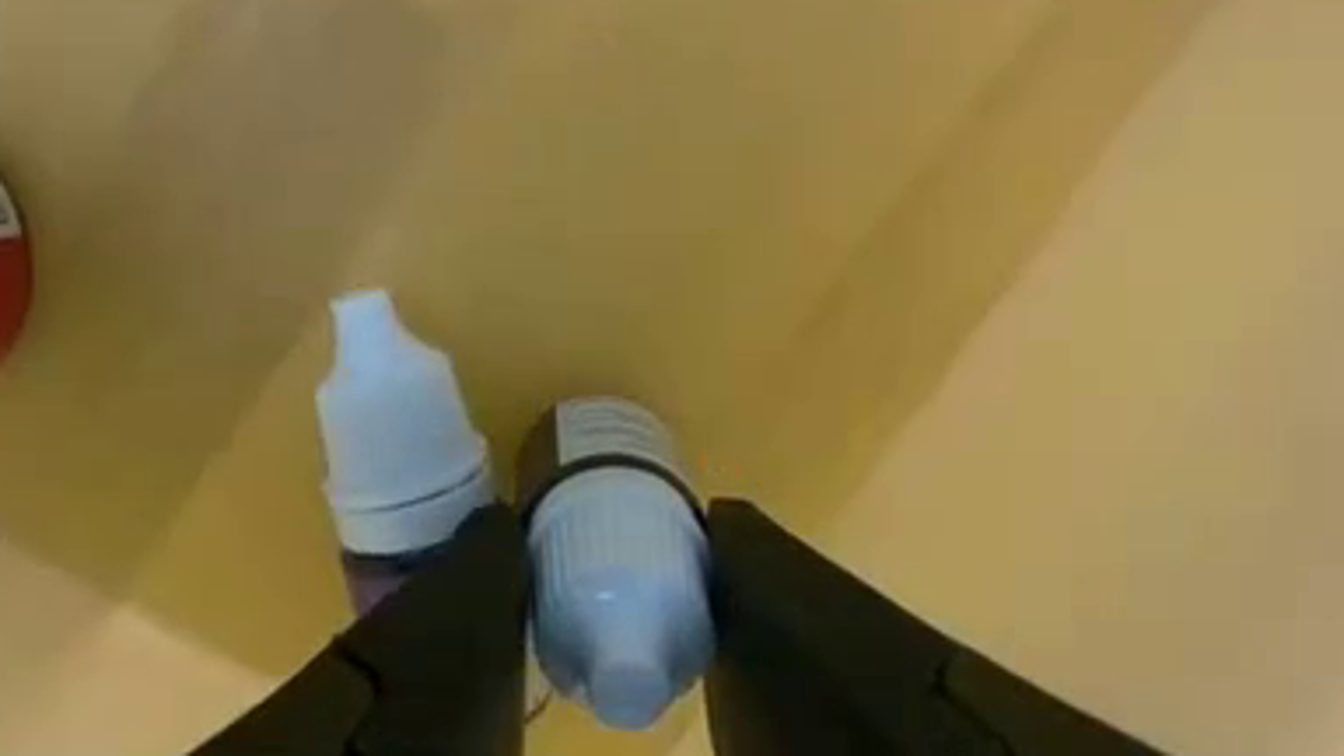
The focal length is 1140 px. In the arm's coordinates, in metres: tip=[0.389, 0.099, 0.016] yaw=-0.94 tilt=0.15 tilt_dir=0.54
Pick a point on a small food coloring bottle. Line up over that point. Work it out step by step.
Small food coloring bottle: at (614, 593)
Going straight down, the gripper lands at: (624, 562)
Offset right in the picture ~ -0.003 m
Offset up in the picture ~ 0.005 m (as if seen from straight overhead; perspective puts the point's pixel below the landing spot)
Picture right, in the arm's axes = (cos(yaw), sin(yaw)) = (cos(-0.94), sin(-0.94)) = (0.590, -0.808)
Picture up, in the arm's axes = (-sin(yaw), cos(yaw)) = (0.808, 0.590)
Move = offset right * picture right + offset up * picture up = -0.003 * (0.590, -0.808) + 0.005 * (0.808, 0.590) = (0.002, 0.005) m
New position = tip + move = (0.389, 0.099) + (0.002, 0.005) = (0.391, 0.104) m
Length of the move = sqrt(0.002**2 + 0.005**2) = 0.005 m
Lined up before the move (within 0.02 m)? 0.005 < 0.02, so yes
